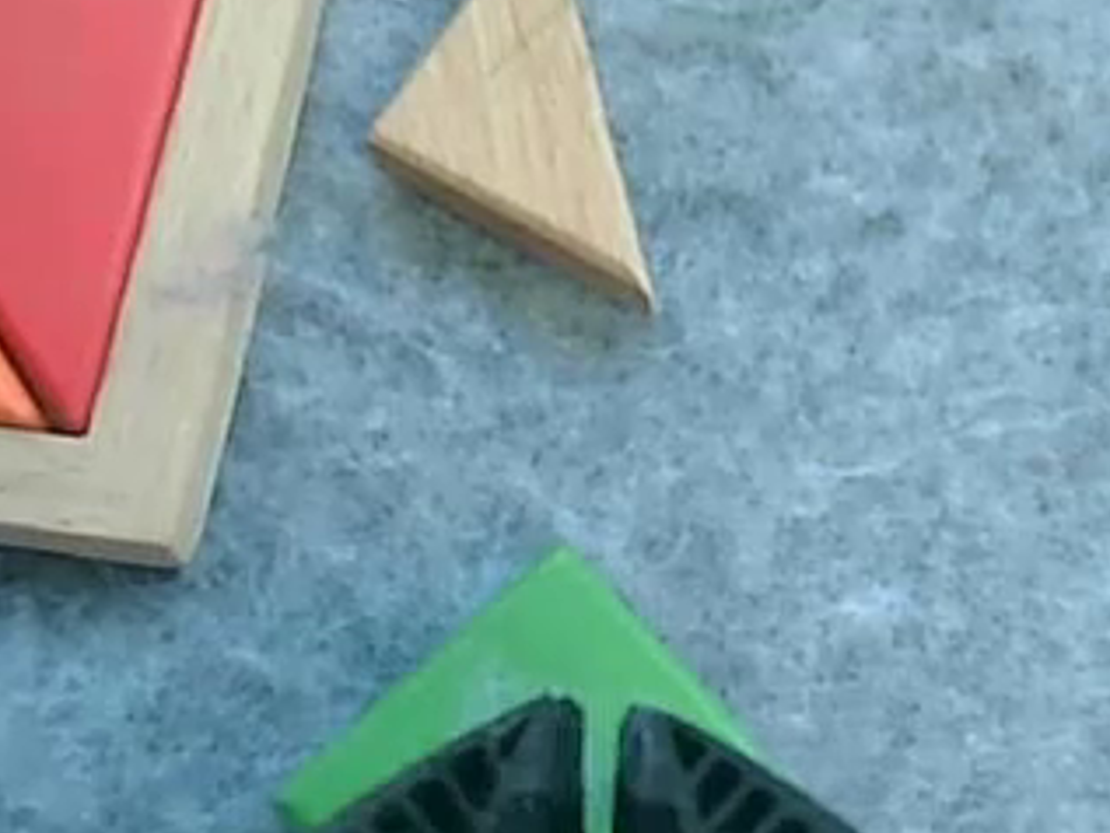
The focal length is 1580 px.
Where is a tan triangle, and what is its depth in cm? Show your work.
Location: (519, 117)
Edges: (384, 162), (601, 104)
Span in the image = sqrt((601 - 384)^2 + (162 - 104)^2) = 225 px
Physical span ≈ 2.3 cm
Distance from the camera = focal length * physical span / span in the image = 1580 * 2.3 / 225 = 16.2 cm
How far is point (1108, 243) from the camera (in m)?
0.17
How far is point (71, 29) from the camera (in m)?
0.16
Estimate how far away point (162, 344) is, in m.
0.15
